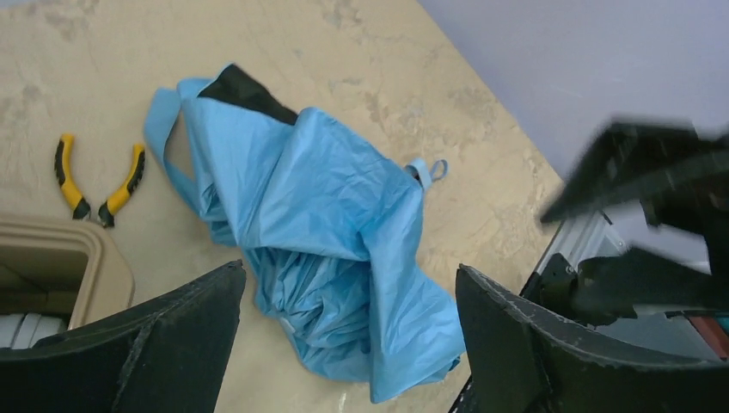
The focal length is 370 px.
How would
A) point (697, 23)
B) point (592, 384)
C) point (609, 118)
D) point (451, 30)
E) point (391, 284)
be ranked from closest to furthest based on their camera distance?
point (592, 384) → point (391, 284) → point (697, 23) → point (609, 118) → point (451, 30)

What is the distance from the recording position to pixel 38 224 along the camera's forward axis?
0.21m

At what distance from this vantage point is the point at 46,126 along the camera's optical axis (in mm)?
384

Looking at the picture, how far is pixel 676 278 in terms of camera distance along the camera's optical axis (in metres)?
0.27

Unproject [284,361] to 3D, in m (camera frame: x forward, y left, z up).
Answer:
(0.412, 0.095, -0.170)

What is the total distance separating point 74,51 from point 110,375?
19.90 inches

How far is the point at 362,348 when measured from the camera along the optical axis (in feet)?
1.34

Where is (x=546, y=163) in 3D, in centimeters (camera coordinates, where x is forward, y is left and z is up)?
(76.9, -36.8, 9.6)

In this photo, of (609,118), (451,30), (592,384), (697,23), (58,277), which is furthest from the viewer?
(451,30)

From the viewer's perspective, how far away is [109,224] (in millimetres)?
374

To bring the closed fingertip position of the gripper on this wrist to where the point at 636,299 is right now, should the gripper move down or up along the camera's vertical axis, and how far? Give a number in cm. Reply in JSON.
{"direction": "down", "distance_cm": 4.2}

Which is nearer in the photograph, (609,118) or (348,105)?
(348,105)

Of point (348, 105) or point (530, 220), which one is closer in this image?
point (348, 105)

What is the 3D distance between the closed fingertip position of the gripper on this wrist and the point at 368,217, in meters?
0.22

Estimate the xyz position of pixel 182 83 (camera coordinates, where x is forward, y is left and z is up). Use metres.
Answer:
(0.383, 0.196, 0.132)

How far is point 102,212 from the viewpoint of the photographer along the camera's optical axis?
0.37m

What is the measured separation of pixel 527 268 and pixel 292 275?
44.2 centimetres

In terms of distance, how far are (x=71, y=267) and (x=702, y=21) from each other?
0.81m

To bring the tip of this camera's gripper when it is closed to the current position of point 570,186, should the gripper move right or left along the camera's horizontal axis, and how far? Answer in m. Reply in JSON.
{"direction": "right", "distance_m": 0.141}

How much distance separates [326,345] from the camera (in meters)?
0.38

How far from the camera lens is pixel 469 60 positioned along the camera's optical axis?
773 millimetres

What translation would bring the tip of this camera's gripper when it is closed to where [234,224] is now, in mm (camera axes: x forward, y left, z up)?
(173, 111, 12)

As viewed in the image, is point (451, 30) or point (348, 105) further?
point (451, 30)

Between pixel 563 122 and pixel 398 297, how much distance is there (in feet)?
1.91

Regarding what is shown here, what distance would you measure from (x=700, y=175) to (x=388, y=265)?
0.23 meters

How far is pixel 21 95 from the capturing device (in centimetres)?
38.4

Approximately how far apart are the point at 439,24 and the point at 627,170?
658 mm
